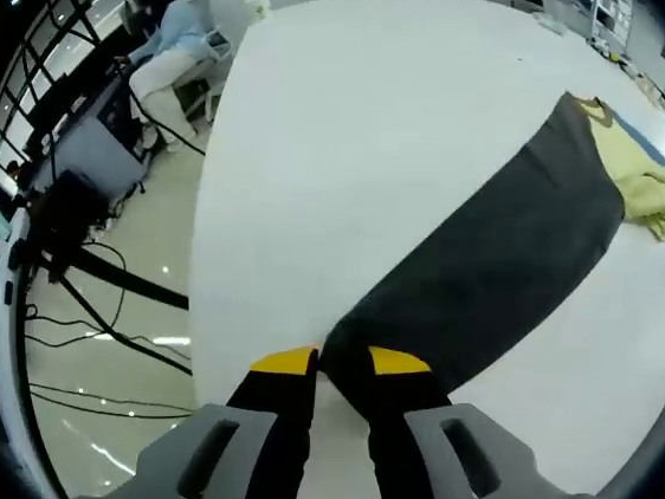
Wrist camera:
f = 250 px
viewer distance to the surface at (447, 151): 18.9 cm.
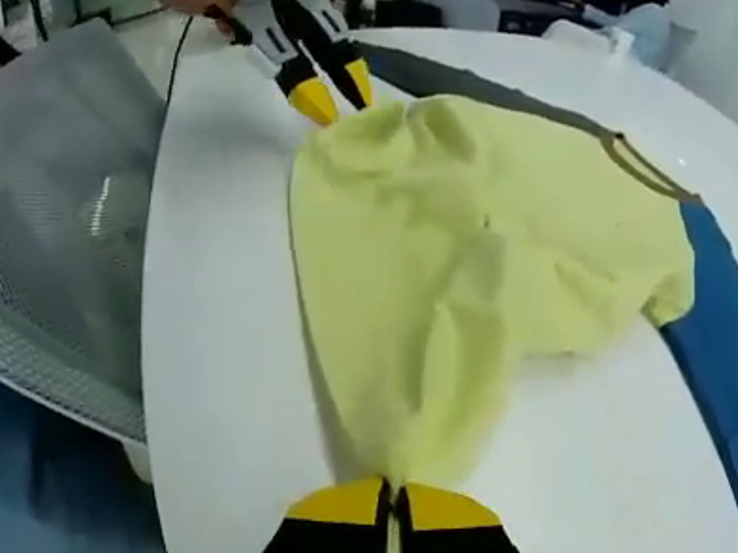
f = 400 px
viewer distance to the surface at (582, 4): 183.7 cm.
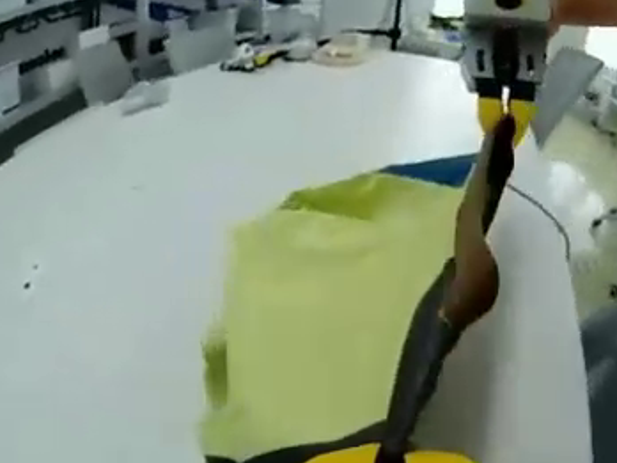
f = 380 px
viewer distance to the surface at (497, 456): 20.5 cm.
